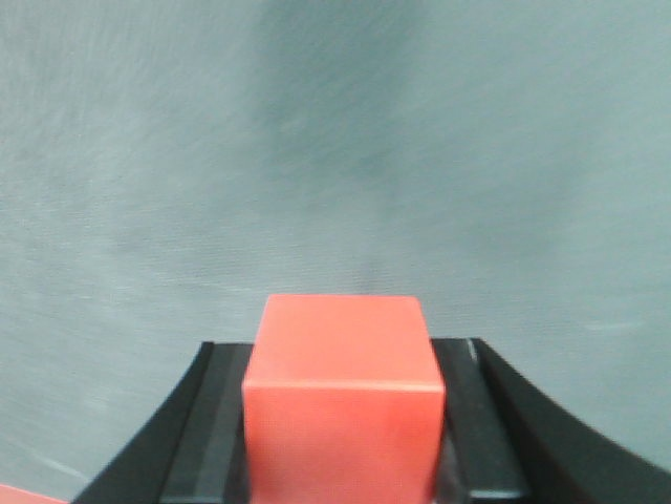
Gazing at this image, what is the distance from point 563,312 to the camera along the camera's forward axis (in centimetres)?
22.1

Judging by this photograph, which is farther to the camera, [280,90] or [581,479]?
[280,90]

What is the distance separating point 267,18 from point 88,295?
0.139 meters

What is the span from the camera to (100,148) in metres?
0.217

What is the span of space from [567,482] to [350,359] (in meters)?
0.038

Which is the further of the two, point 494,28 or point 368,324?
point 494,28

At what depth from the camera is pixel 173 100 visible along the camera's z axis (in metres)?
0.213

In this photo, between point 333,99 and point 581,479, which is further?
point 333,99

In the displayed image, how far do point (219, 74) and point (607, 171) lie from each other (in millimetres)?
163

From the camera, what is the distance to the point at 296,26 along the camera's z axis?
0.208 metres

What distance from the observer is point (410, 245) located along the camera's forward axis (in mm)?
219

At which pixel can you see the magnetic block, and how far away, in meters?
[345, 403], 0.088 meters

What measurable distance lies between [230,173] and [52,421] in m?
0.136

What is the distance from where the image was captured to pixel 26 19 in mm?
209

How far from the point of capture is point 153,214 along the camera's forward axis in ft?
0.722

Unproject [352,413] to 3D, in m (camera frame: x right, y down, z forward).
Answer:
(0.003, 0.030, 0.088)

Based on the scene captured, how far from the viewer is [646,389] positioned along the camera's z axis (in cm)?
22.4

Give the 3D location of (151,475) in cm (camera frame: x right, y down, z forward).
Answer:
(-2.6, 3.4, 7.4)
